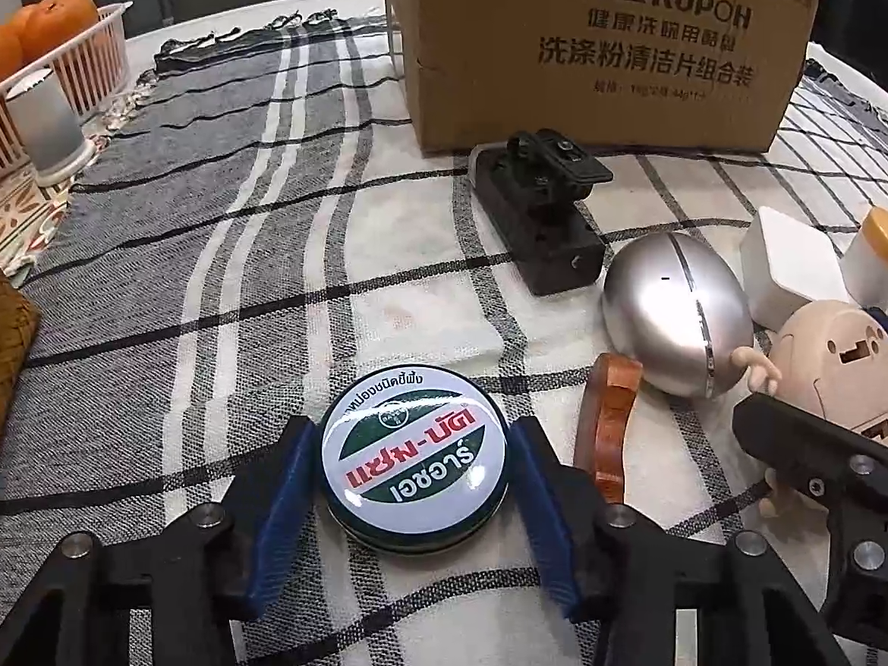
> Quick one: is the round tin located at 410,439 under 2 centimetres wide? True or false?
False.
